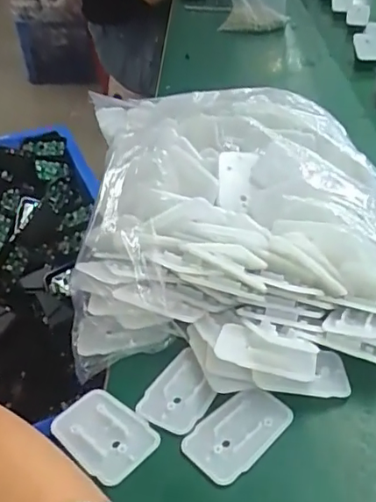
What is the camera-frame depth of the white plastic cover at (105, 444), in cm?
34.9
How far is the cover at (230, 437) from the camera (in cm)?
34.8
